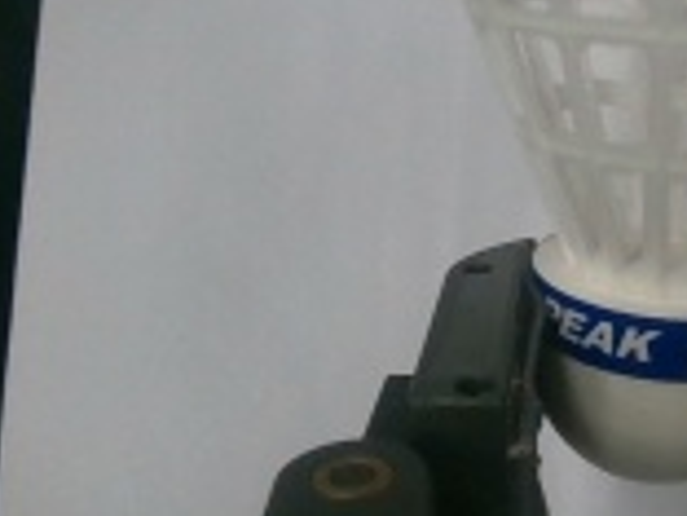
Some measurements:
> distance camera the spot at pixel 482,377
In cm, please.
7.0 centimetres
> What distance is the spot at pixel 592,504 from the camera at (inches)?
6.2 inches
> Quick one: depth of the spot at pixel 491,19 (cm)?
6.4 centimetres
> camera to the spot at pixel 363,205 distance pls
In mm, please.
173 millimetres
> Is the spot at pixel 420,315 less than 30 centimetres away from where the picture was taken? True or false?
true
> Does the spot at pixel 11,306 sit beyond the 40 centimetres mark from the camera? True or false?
false
